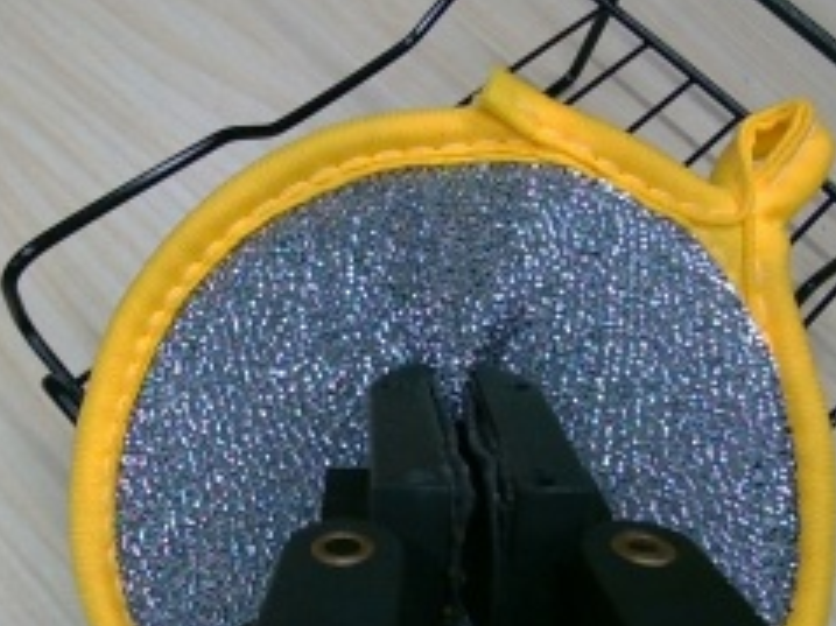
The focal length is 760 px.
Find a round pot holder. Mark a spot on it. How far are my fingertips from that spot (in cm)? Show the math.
Where the fingertips would meet: at (439, 439), depth ≈ 11.2 cm
Round pot holder: at (456, 239), depth ≈ 11.8 cm
Forward = object depth − fingertip depth = 11.8 − 11.2 = 0.6 cm
Right of the fingertips ≈ 0.3 cm
Down from the fingertips ≈ -3.1 cm
Total distance = √(forward² + right² + down²) = √(0.6² + 0.3² + (-3.1)²) = 3.2 cm
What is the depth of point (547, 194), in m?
0.119
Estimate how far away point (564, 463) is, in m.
0.081
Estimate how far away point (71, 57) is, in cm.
23.7
